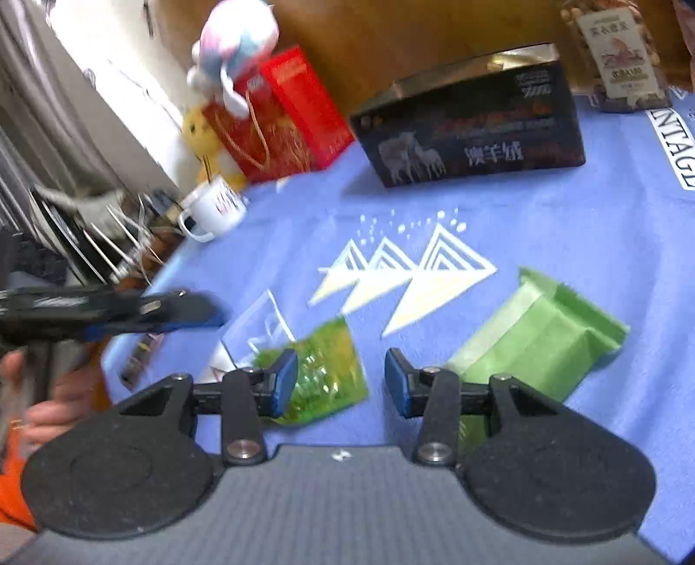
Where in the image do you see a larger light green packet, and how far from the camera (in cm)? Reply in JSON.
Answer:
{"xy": [539, 335], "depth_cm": 11.2}

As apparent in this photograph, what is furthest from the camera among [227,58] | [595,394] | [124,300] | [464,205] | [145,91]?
[145,91]

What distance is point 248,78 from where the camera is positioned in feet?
1.34

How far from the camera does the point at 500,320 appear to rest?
0.423 ft

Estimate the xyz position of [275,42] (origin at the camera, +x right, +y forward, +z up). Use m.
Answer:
(-0.100, 0.405, 0.374)

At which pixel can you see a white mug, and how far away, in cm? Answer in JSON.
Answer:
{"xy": [213, 209], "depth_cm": 49.7}

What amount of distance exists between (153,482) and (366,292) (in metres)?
0.20

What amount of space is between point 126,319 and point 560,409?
197 millimetres

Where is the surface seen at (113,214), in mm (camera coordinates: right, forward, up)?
(-659, 770, 188)

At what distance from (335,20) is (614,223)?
473 millimetres

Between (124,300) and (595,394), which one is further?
(124,300)

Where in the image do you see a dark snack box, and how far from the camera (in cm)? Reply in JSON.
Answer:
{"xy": [474, 117], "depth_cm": 22.1}

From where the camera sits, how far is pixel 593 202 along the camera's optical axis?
15.8 cm

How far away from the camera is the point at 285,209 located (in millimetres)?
427

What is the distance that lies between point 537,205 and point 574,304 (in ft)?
0.35

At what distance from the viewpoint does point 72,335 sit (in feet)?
0.48

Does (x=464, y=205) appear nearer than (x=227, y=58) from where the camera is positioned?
Yes

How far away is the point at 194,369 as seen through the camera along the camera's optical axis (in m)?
0.29

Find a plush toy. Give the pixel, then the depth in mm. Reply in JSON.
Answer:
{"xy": [237, 48], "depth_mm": 367}

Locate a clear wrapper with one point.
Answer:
[256, 330]

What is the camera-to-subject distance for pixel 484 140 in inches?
9.07

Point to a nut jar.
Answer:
(617, 57)

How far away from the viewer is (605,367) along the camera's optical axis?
9.9 centimetres
